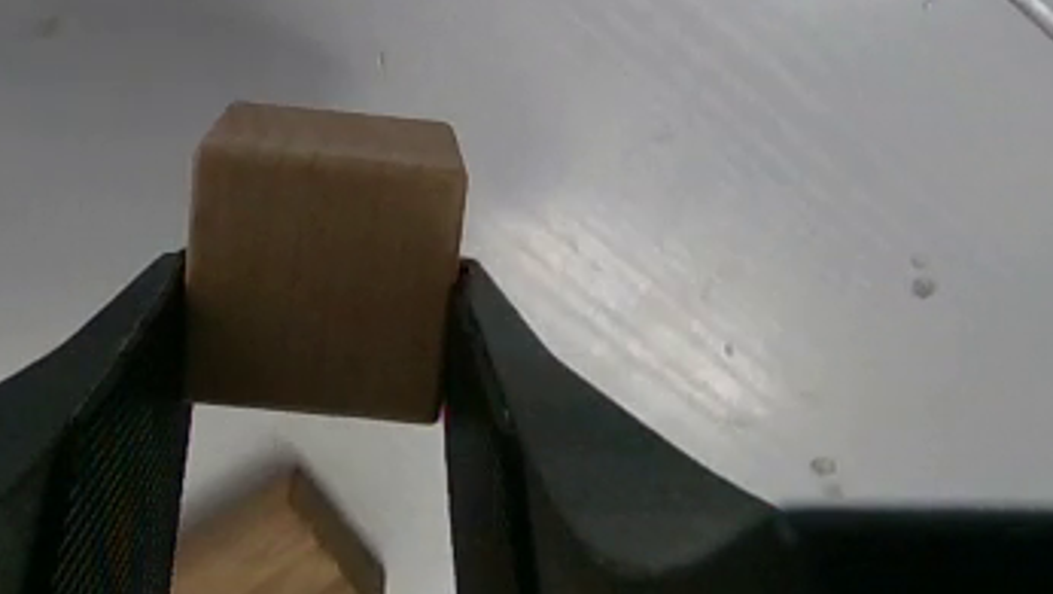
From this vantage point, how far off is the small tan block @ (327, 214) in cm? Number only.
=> 13.6
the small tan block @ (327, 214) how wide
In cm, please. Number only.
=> 3.0
